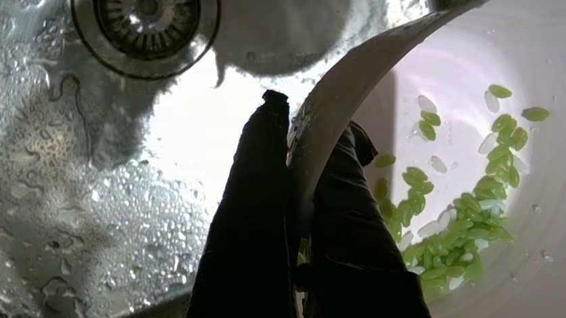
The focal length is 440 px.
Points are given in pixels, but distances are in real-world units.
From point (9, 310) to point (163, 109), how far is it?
0.25 m

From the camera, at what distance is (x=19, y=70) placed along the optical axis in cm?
33.2

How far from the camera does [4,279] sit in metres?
0.40

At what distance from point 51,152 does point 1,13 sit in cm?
11.6

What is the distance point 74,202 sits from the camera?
385 millimetres

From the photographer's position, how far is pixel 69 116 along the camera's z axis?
35.7cm

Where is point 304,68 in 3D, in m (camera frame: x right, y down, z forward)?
(0.019, -0.081, 0.395)

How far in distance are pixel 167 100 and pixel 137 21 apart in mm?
70

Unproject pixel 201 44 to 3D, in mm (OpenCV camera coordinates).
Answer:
(-69, -97, 367)

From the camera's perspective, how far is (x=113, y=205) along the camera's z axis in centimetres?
39.7

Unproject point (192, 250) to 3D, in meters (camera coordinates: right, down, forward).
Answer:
(-0.090, 0.091, 0.432)

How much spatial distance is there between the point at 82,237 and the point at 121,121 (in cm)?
12.0

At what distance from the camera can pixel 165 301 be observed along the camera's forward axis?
1.456 feet

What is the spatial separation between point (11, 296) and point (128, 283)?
0.11 m

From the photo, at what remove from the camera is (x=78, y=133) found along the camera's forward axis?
363mm

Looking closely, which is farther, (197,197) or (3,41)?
(197,197)

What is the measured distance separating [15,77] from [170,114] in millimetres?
126

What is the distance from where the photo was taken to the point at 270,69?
15.30 inches

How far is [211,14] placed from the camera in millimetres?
361

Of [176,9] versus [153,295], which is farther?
[153,295]

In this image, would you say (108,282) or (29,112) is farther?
(108,282)
